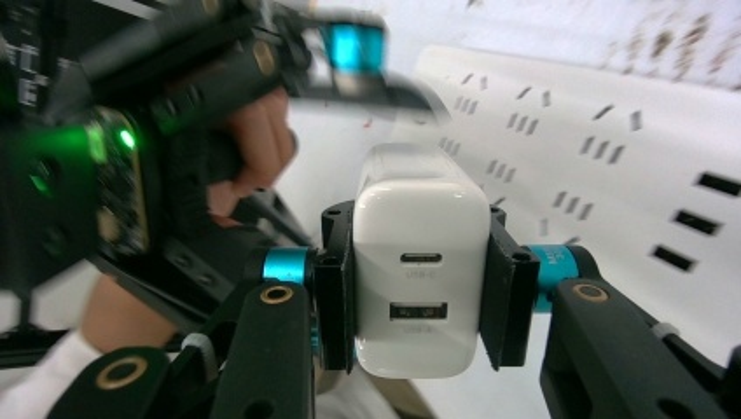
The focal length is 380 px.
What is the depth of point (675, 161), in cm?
13.3
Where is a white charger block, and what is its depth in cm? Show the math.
Pixel: (420, 217)
Endpoints: (357, 261), (484, 261)
Size in pixels = 484 − 357 = 127 px
Real size ≈ 2.9 cm
Depth = focal length × real size / size in pixels = 380 × 2.9 / 127 = 8.7 cm
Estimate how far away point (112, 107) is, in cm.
11.6
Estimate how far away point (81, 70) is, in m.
0.11
